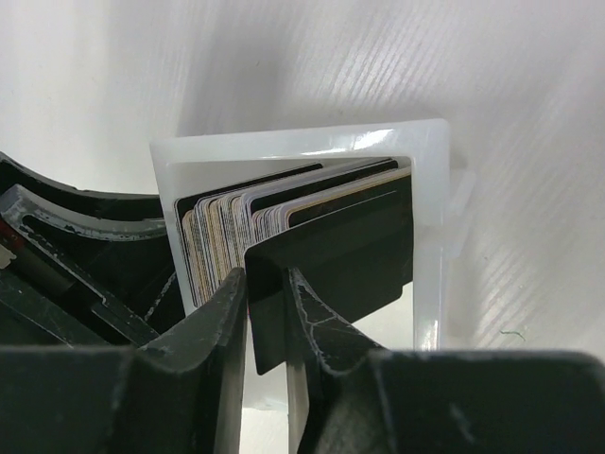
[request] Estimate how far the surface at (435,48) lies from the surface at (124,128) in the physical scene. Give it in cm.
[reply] 20.7 cm
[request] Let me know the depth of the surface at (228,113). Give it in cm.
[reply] 23.7 cm
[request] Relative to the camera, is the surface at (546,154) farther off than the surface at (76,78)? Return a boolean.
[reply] false
